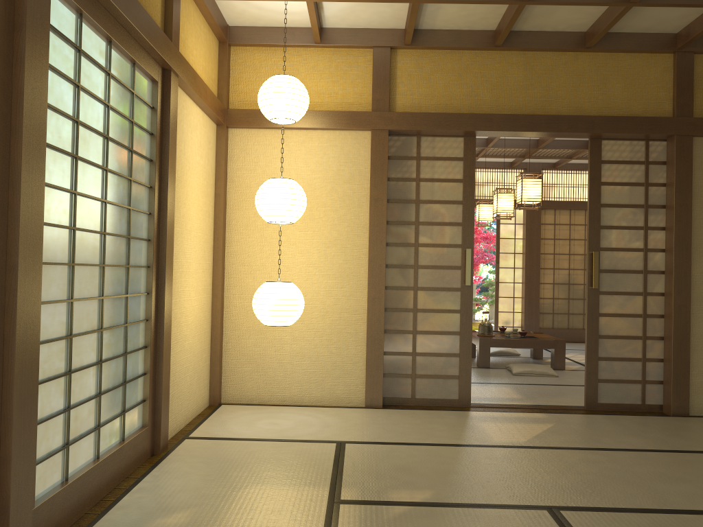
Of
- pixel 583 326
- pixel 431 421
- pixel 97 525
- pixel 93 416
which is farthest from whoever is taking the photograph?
pixel 583 326

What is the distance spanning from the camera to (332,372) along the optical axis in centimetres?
490

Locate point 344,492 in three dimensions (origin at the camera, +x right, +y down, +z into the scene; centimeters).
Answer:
(-3, 111, 294)

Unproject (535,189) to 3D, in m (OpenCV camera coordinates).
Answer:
(1.93, -0.78, 6.39)

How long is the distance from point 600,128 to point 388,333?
236cm

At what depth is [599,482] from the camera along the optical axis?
10.4 feet

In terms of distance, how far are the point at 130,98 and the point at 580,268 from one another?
870cm

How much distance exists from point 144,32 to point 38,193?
130 cm

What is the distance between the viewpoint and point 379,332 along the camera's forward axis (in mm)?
4855

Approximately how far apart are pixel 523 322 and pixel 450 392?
553 cm

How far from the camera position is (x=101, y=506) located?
2730mm

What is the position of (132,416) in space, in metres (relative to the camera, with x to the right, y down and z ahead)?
(-1.17, 0.82, 3.25)

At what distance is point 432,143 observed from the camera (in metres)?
5.05

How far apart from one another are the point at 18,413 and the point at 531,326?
357 inches

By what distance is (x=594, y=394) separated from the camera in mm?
4986

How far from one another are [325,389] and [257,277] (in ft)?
3.47

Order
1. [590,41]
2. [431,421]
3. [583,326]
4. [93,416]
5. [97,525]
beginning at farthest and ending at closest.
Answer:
[583,326]
[590,41]
[431,421]
[93,416]
[97,525]

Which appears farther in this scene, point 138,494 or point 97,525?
point 138,494

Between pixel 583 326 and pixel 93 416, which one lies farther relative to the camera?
pixel 583 326

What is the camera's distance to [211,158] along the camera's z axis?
186 inches

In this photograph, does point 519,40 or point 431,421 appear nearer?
point 431,421

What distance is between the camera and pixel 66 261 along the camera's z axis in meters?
2.49

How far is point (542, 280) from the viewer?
10218 mm
